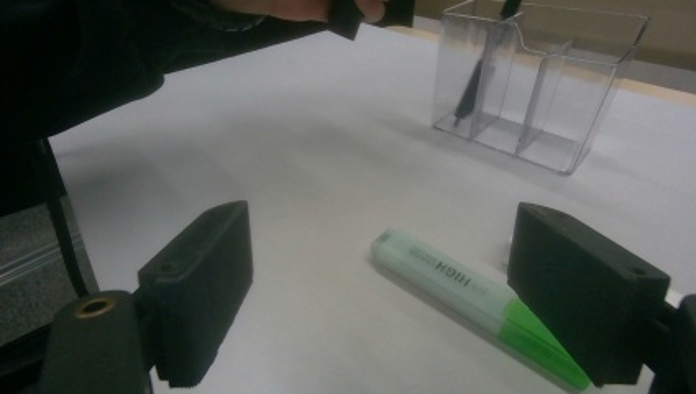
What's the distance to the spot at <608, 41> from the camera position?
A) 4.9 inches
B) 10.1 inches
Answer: B)
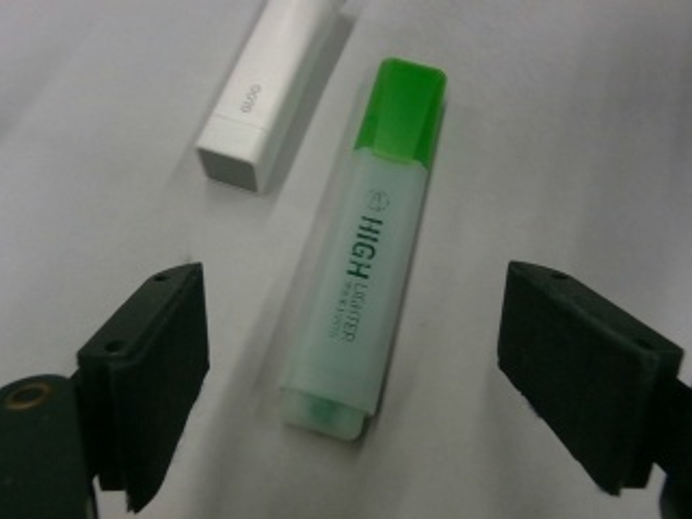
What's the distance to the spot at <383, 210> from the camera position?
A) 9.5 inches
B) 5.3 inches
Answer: B)
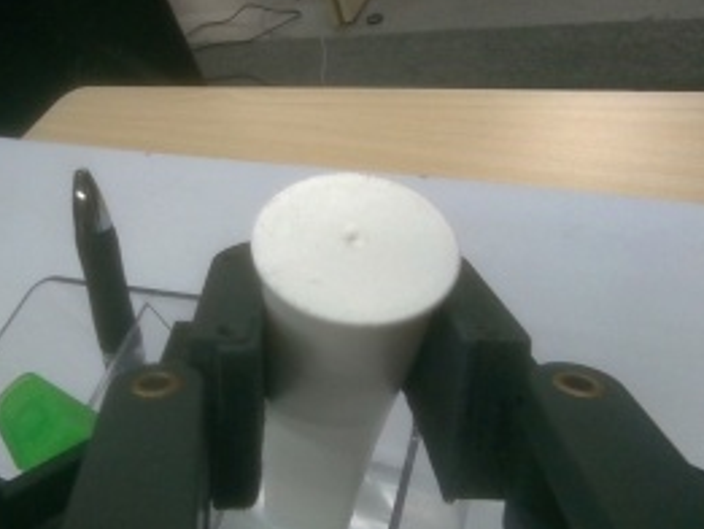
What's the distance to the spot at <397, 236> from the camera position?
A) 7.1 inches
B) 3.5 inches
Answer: B)
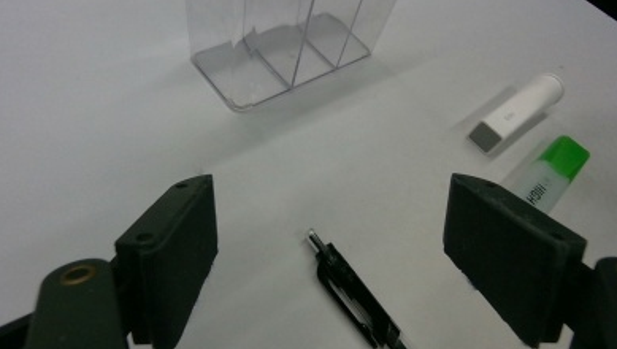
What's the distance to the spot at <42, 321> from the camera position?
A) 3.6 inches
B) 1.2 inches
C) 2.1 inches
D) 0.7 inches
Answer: C)
